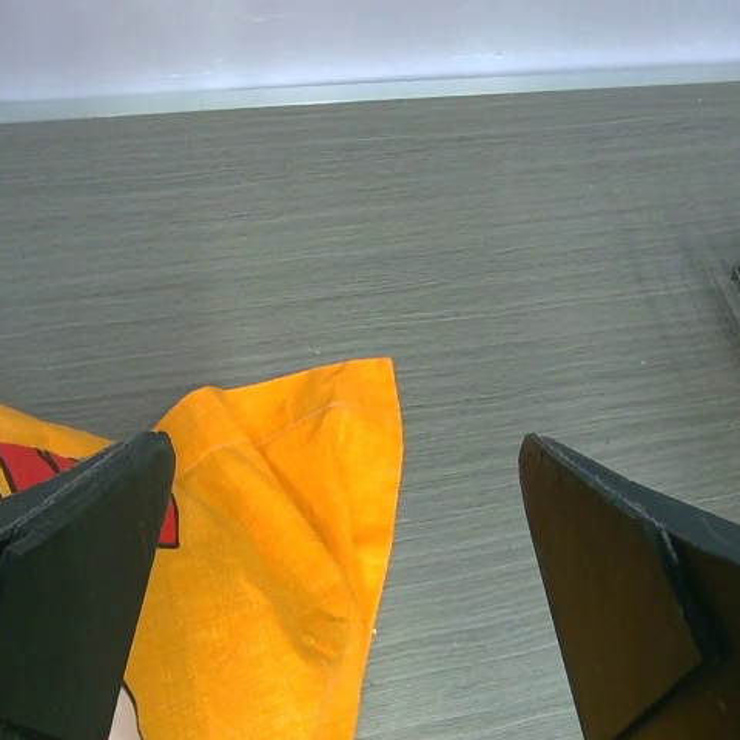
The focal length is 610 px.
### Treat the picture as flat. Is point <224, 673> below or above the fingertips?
below

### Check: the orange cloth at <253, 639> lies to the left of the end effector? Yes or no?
yes

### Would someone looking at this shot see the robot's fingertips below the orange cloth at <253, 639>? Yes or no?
no

